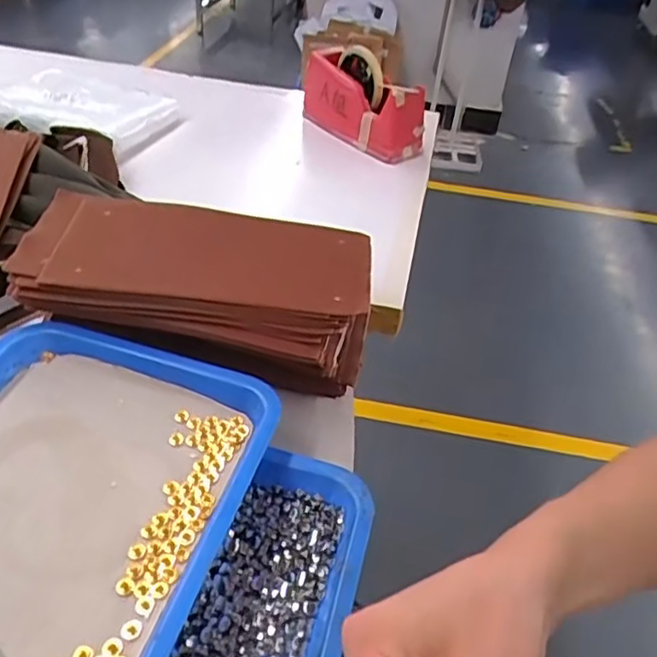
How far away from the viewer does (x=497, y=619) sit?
0.890ft

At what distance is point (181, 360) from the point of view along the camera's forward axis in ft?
1.58

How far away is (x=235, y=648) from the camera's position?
38.1cm

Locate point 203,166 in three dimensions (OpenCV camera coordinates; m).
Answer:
(-0.202, -0.261, 1.022)

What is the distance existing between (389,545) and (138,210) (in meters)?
1.12

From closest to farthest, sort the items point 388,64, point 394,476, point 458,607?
point 458,607, point 394,476, point 388,64

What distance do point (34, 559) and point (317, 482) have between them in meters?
0.18

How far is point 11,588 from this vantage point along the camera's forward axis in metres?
0.36

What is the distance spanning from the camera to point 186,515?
409 mm

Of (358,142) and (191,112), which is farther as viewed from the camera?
(191,112)

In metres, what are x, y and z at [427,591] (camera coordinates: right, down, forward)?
(0.045, 0.119, 0.285)

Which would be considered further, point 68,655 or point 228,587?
point 228,587

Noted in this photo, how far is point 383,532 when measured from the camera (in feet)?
4.73

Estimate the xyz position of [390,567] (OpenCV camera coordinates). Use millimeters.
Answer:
(140, 540, 1431)

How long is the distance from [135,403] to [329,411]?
157mm

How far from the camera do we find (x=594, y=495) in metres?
0.34

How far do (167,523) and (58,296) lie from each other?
0.19 meters

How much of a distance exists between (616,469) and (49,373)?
396 mm

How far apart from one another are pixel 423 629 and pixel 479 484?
47.77 inches

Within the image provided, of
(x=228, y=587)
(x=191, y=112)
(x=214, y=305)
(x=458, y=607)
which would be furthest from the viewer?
(x=191, y=112)

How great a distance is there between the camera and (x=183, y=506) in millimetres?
415

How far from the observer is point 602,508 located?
0.33 metres

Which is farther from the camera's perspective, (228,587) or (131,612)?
(228,587)
